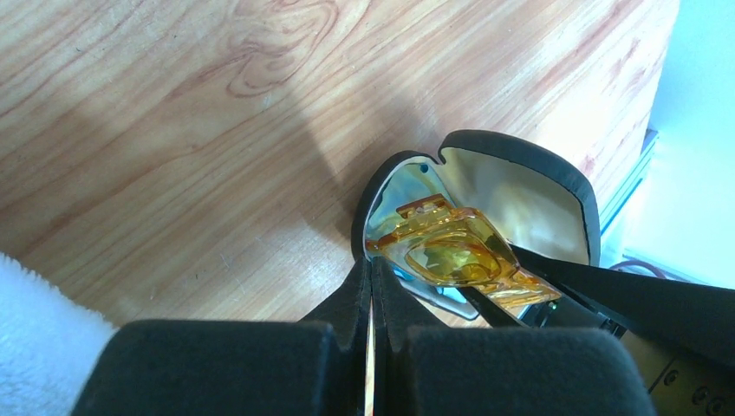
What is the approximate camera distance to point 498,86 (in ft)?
0.677

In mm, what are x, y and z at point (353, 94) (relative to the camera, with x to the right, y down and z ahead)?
(-8, -45, 143)

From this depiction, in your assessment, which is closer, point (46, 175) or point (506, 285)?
point (46, 175)

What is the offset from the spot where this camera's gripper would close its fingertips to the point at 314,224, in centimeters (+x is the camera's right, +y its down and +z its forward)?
(-2.4, -1.3, 0.6)

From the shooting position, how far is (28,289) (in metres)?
0.063

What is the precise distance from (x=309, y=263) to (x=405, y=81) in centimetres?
8.8

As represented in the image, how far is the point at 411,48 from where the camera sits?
0.501 ft

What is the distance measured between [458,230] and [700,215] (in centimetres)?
61.8

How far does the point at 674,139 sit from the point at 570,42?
0.407m

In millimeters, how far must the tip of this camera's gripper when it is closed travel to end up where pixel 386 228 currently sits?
21

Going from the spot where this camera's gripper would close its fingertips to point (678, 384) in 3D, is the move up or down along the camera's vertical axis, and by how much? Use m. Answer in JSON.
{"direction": "down", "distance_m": 0.035}

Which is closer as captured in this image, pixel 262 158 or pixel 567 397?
pixel 567 397

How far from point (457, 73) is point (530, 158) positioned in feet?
0.225

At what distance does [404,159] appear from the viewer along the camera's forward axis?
0.164 meters

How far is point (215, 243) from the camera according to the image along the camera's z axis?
128 mm

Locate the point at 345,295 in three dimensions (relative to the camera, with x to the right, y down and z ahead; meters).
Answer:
(-0.007, 0.022, 0.096)

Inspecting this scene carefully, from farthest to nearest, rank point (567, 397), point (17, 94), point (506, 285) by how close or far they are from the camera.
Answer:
1. point (506, 285)
2. point (17, 94)
3. point (567, 397)

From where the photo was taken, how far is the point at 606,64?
0.297 m

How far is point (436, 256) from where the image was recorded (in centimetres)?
16.6

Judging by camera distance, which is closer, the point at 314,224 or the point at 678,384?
the point at 678,384

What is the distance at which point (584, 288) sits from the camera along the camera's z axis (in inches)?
5.57

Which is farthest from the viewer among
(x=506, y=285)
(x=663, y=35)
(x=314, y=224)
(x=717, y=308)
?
(x=663, y=35)

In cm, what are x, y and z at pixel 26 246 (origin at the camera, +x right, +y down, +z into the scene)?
(-8.7, 0.9, 9.3)

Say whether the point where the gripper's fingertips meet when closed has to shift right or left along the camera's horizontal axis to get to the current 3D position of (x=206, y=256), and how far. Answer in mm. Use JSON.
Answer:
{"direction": "left", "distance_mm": 57}

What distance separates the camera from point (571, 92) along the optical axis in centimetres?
27.4

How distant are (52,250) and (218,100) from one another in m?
0.059

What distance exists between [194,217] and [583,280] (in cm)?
14.3
